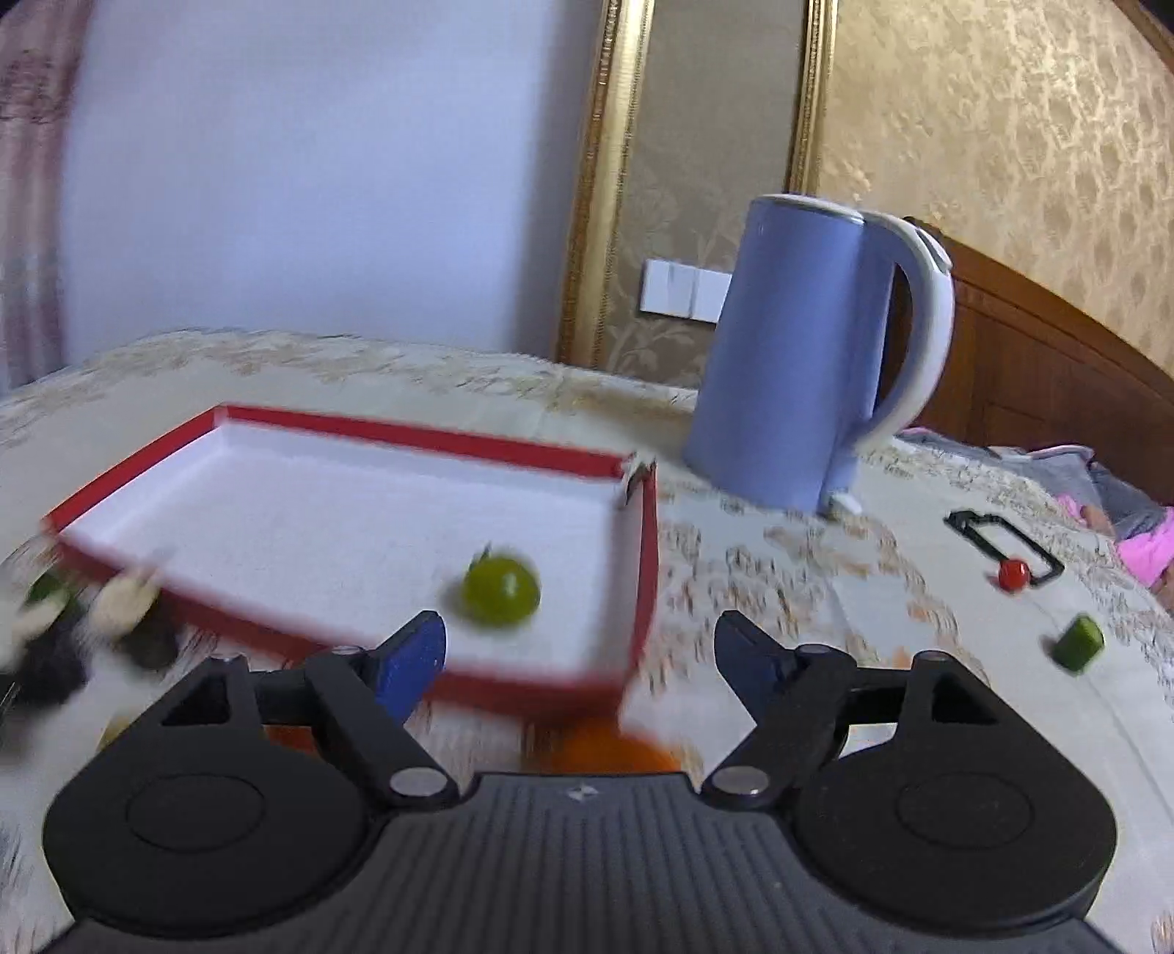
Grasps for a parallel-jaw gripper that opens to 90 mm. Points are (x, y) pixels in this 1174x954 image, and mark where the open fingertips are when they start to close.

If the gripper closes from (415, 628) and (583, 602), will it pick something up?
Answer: Yes

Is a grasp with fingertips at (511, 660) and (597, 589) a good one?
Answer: No

